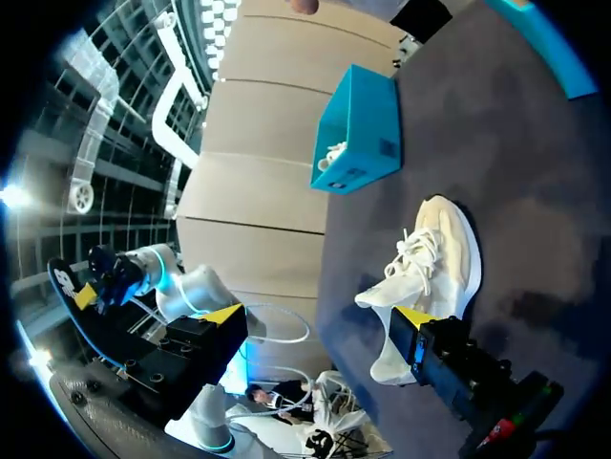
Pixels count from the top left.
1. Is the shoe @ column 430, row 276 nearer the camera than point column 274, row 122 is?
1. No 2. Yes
2
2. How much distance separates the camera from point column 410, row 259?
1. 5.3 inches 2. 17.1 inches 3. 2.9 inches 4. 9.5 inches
4
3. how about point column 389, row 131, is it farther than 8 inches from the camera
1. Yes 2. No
1
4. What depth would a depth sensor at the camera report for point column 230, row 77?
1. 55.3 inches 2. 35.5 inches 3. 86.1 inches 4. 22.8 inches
1
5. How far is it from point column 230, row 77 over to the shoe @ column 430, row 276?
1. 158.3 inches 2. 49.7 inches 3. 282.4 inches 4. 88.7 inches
4
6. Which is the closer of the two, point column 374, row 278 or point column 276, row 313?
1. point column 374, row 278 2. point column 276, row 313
1
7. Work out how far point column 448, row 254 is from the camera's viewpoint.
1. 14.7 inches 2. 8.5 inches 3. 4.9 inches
2
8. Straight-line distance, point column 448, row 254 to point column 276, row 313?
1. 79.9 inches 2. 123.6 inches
1
